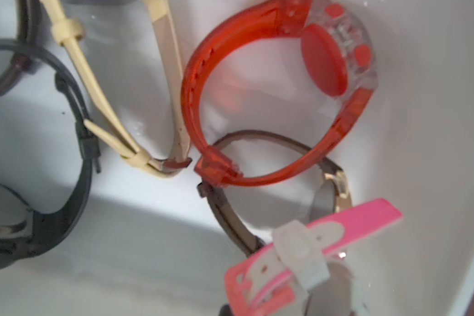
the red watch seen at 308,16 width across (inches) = 3
